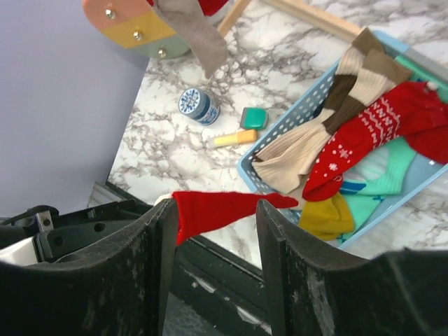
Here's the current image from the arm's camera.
[request] to bring the basket at pixel <423, 171> to the red sock at pixel <204, 211>, closer to camera or farther from camera?
[reply] Closer
[request] Does the basket at pixel <423, 171> have to move left or right to be centred horizontally in the picture?
[reply] Left
[request] If the basket at pixel <423, 171> were picked up and set down at the red sock at pixel <204, 211>, which way would it have moved across the image: left or right?
[reply] Left
